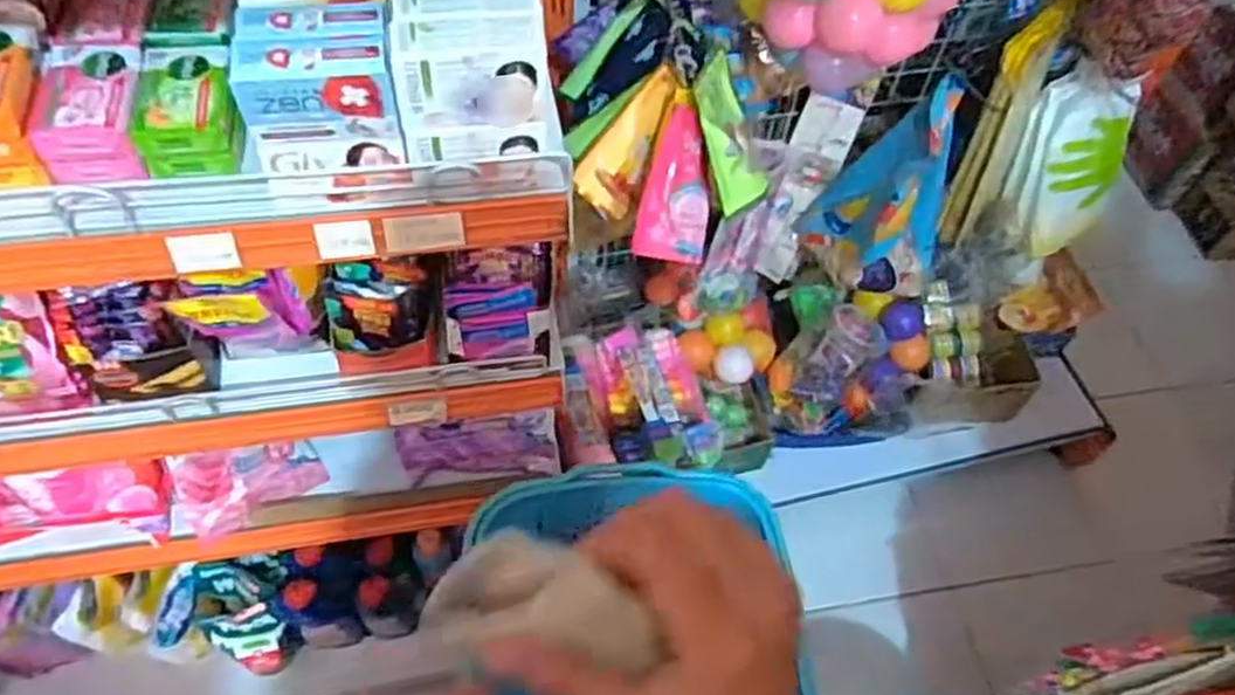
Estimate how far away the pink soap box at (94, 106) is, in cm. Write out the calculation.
Opposite edges: (87, 43), (87, 185)
Real size ≈ 9.6 cm
Apparent size = 185 − 43 = 142 px
Focal length ≈ 860 px
Distance from the camera = focal length × real size ÷ apparent size = 860 × 9.6 ÷ 142 = 58.1 cm
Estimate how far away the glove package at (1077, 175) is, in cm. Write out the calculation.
Opposite edges: (1082, 69), (1039, 259)
Real size ≈ 27.8 cm
Apparent size = √((1082 − 1039)² + (259 − 69)²) = 195 px
Distance from the camera = focal length × real size ÷ apparent size = 860 × 27.8 ÷ 195 = 122.6 cm
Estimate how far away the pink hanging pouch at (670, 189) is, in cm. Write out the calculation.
Opposite edges: (686, 91), (654, 261)
Real size ≈ 15.3 cm
Apparent size = √((686 − 654)² + (261 − 91)²) = 173 px
Distance from the camera = focal length × real size ÷ apparent size = 860 × 15.3 ÷ 173 = 76.1 cm
